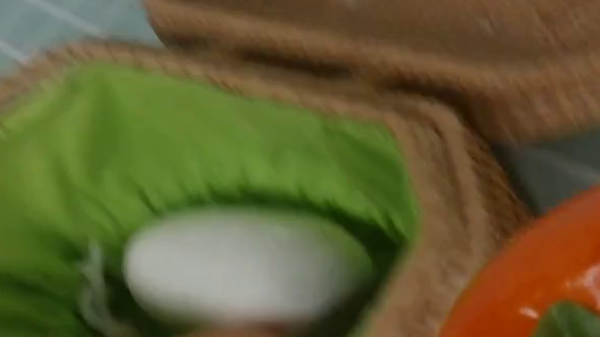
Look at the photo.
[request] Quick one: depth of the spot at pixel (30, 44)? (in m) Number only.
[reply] 0.702
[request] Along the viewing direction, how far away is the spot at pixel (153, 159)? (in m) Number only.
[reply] 0.415
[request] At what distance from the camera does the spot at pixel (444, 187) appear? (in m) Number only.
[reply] 0.266
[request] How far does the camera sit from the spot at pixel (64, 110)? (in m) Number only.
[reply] 0.393
